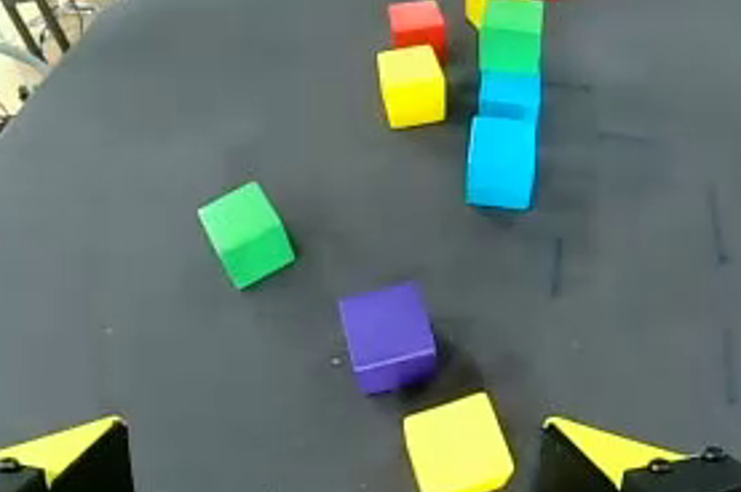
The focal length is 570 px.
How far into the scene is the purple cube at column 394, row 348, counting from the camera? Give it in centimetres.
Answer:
The purple cube at column 394, row 348 sits about 19.7 cm away.
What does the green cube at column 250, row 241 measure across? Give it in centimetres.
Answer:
Roughly 2.9 cm.
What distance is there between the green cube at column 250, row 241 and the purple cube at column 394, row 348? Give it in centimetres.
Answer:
I get 7.9 cm.
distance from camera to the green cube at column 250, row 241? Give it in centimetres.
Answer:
About 23.5 cm.
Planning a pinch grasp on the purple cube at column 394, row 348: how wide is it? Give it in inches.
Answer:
Around 1.2 in across.
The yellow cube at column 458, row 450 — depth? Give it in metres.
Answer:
0.171 m.
